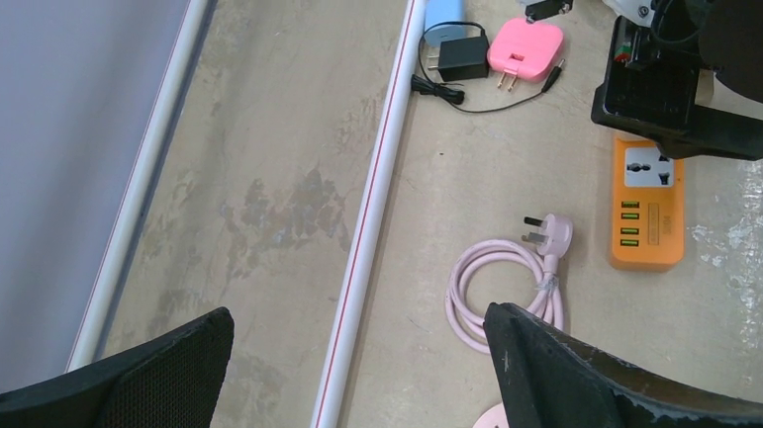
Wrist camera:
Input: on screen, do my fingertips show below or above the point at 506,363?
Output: In the shot, the fingertips are above the point at 506,363.
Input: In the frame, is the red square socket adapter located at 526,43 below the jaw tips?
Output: No.
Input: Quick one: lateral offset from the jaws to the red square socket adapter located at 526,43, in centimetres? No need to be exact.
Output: Approximately 15 cm right.
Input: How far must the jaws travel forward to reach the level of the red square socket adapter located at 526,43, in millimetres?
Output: About 346 mm along the axis.
